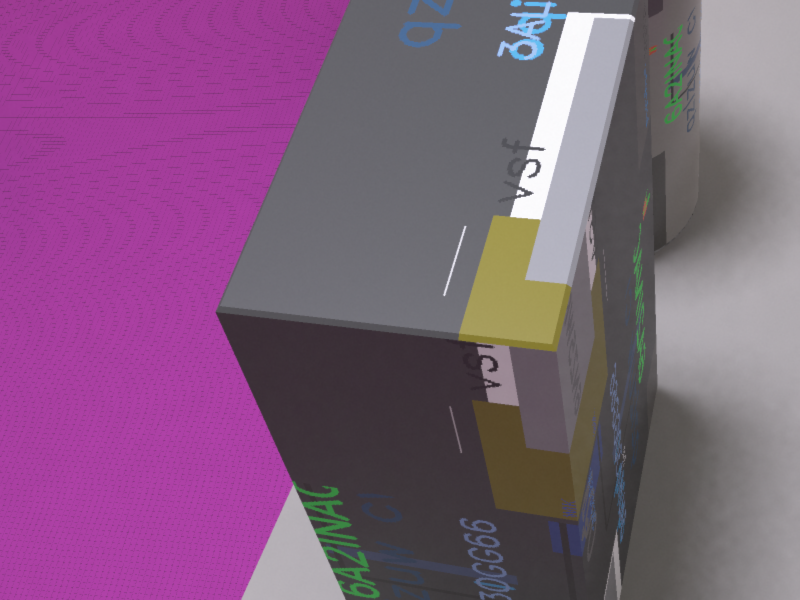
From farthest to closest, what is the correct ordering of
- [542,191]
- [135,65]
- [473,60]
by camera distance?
1. [135,65]
2. [473,60]
3. [542,191]

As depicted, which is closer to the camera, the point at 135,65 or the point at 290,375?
the point at 290,375

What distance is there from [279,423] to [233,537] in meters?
1.55

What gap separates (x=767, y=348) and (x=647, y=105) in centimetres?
12.1

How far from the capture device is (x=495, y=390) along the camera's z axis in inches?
8.64

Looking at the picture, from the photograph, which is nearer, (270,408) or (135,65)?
(270,408)

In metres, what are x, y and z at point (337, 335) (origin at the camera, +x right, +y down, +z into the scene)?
(-0.011, 0.006, 0.219)

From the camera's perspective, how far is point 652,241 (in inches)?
12.70

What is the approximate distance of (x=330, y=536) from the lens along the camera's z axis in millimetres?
284

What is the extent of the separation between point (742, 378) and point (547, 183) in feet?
0.55

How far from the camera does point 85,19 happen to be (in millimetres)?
2536

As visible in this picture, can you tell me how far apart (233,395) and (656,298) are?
1.55 metres

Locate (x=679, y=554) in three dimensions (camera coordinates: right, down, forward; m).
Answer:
(0.074, 0.067, 0.342)

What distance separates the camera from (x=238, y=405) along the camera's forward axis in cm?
189.0

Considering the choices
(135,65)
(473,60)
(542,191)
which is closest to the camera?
(542,191)

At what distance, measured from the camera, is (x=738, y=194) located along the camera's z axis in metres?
0.41

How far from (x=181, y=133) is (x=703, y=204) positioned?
1944 millimetres

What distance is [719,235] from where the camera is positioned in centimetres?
40.6

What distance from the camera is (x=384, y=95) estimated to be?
0.817 feet

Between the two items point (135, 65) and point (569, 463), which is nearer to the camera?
point (569, 463)

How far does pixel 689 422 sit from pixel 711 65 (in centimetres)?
14.9

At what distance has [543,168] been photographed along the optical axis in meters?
0.23

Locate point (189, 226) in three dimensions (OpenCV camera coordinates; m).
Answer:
(-0.347, -0.121, 2.134)
